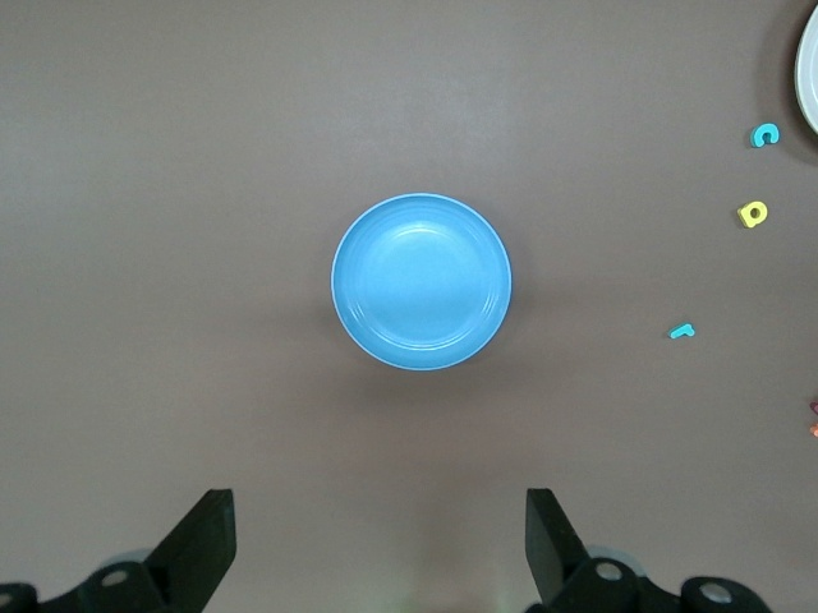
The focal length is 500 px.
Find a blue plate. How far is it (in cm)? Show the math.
Pixel: (422, 281)
Opposite edges: (357, 218), (485, 345)
Apparent size = sqrt((485 - 357)**2 + (345 - 218)**2) = 180 px
True size ~ 19.9 cm
Depth = focal length * true size / apparent size = 500 * 19.9 / 180 = 55.3 cm
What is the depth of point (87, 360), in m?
0.61
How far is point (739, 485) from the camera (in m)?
0.61
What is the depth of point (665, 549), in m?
0.63
